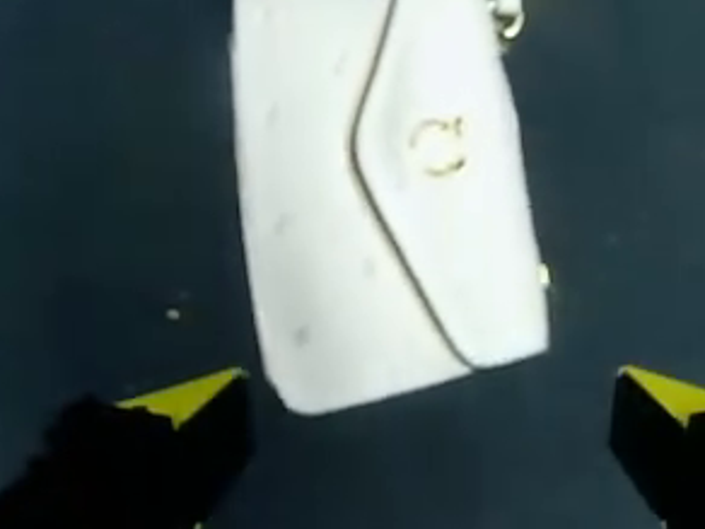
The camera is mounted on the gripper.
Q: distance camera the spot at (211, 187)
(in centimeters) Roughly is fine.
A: The spot at (211, 187) sits about 25 cm away.
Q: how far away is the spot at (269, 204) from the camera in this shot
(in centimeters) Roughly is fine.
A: It's roughly 20 cm from the lens.
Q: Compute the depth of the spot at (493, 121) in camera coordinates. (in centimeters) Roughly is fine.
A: Its depth is about 22 cm.
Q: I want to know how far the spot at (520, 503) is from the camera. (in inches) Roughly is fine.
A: Roughly 10 in from the viewpoint.
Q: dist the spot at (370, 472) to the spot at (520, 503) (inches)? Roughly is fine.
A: It comes to 4 in.
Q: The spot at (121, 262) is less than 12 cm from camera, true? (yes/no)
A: No.
